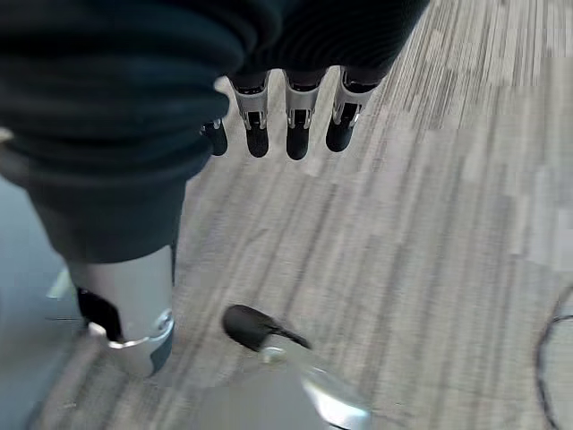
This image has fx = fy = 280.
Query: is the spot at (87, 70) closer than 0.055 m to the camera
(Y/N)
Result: Y
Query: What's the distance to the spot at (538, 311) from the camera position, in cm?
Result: The camera is 58.5 cm from the spot at (538, 311).
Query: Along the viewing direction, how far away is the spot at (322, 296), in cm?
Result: About 60.0 cm.
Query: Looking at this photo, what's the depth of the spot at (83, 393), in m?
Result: Around 0.536 m.
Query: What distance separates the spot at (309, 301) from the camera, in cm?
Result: That's 59.7 cm.
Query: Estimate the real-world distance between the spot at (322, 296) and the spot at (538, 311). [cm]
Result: The distance is about 44.9 cm.
